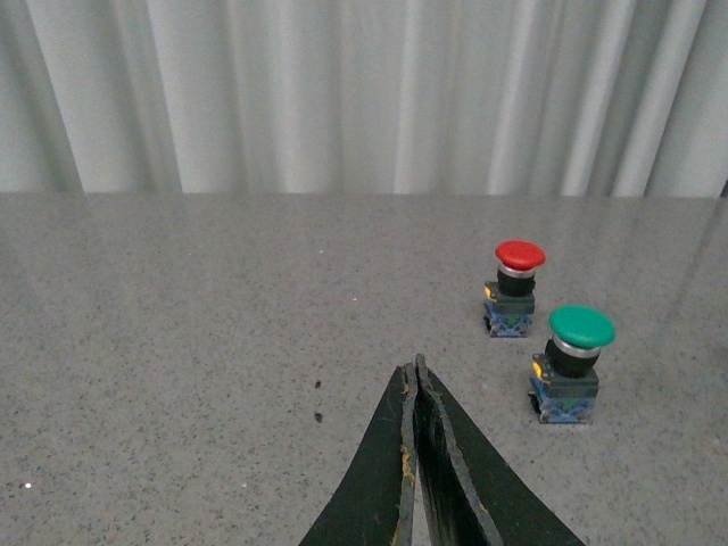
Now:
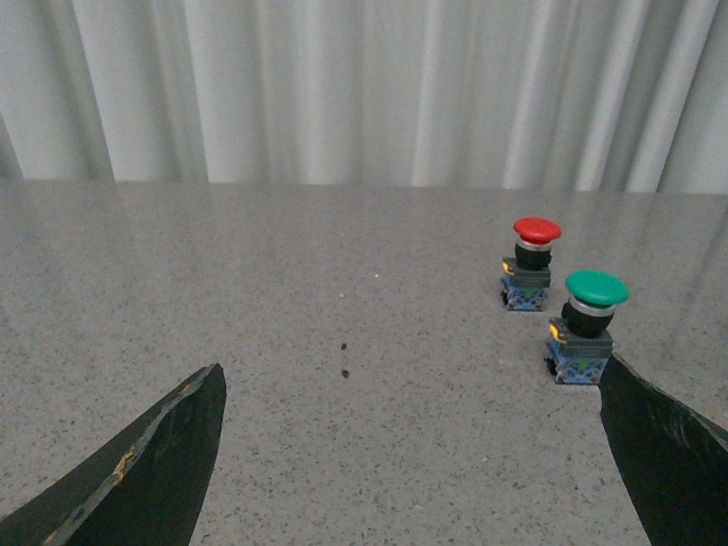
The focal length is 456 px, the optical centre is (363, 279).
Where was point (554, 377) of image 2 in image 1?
[538, 415]
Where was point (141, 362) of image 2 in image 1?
[101, 408]
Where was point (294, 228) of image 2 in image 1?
[270, 244]
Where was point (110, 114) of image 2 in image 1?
[76, 123]
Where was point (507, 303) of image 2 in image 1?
[490, 329]
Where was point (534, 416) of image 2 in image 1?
[516, 464]
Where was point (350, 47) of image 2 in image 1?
[327, 50]
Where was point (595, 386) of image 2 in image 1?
[581, 425]
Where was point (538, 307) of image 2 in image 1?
[522, 333]
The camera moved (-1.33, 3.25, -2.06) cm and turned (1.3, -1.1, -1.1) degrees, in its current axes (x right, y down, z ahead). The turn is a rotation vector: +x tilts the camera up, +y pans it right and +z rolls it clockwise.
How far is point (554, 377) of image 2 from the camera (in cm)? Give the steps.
Same point in image 1: (538, 415)
Lens distortion: small
Corrected for the turn = (538, 415) rotated by (-1.3, 1.1, 1.1) degrees = (547, 431)
Disparity in y = 431 - 377 = 54 px
Pixels from centre = 431 - 279 = 152 px
Depth = (focal length * move down - pixels from centre * move ahead) / disparity = (456 * 3.25 - 152 * (-2.06)) / 54 = (1482 - (-313.12)) / 54 = 1795.12 / 54 = 33.2 cm
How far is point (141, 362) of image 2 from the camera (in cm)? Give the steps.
Same point in image 1: (101, 408)
Lens distortion: small
Corrected for the turn = (101, 408) rotated by (-1.3, 1.1, 1.1) degrees = (108, 413)
Disparity in y = 413 - 362 = 51 px
Pixels from centre = 413 - 279 = 134 px
Depth = (focal length * move down - pixels from centre * move ahead) / disparity = (456 * 3.25 - 134 * (-2.06)) / 51 = (1482 - (-276.04)) / 51 = 1758.04 / 51 = 34.5 cm
